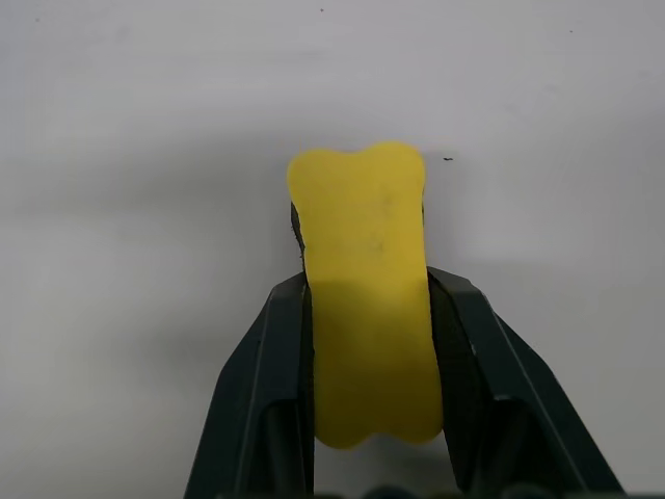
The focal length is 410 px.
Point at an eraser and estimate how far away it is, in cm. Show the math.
Position in the image: (366, 301)
Endpoints: (354, 153), (375, 432)
Size in the image = √((375 − 354)² + (432 − 153)²) = 280 px
True size ≈ 5.9 cm
Distance = focal length × true size ÷ size in the image = 410 × 5.9 ÷ 280 = 8.6 cm
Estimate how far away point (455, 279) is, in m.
0.086
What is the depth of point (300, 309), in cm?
7.5
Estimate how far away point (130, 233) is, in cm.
12.0
